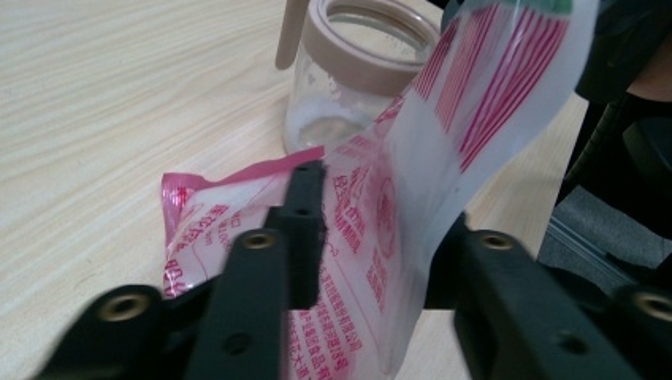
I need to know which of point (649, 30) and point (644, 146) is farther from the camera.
point (644, 146)
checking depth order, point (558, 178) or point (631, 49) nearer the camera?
point (631, 49)
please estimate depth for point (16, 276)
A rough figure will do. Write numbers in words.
fifteen centimetres
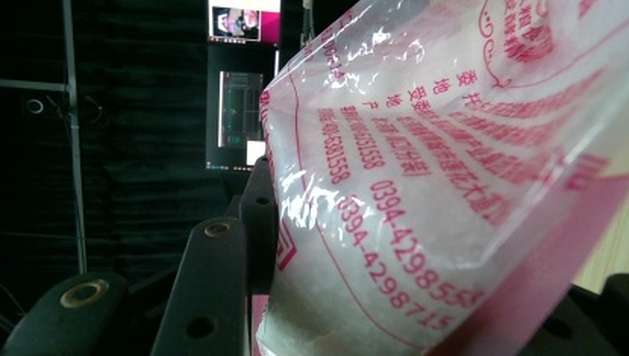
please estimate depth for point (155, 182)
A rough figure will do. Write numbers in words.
two hundred fifty-nine centimetres
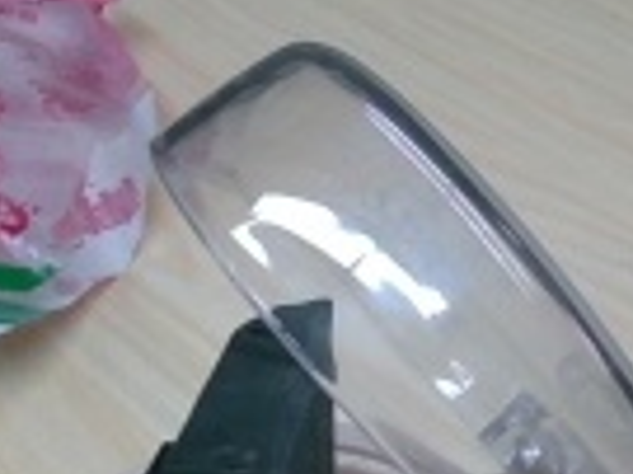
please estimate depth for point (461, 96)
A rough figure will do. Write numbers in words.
forty-four centimetres
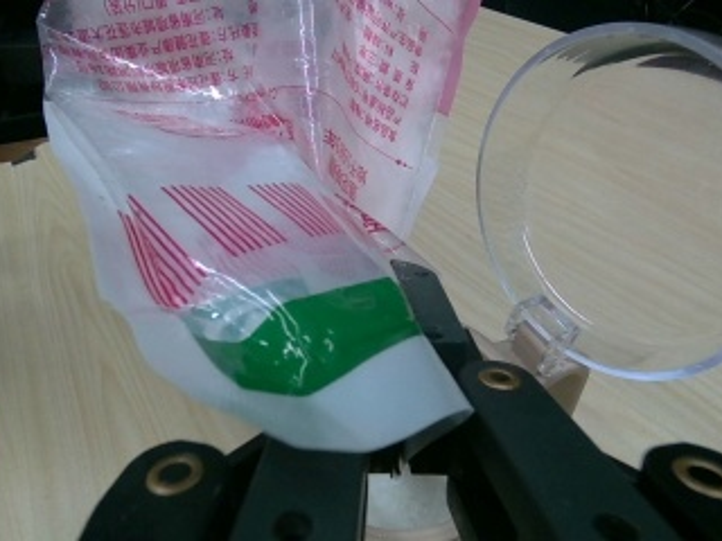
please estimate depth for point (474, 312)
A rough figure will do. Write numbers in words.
twenty-eight centimetres
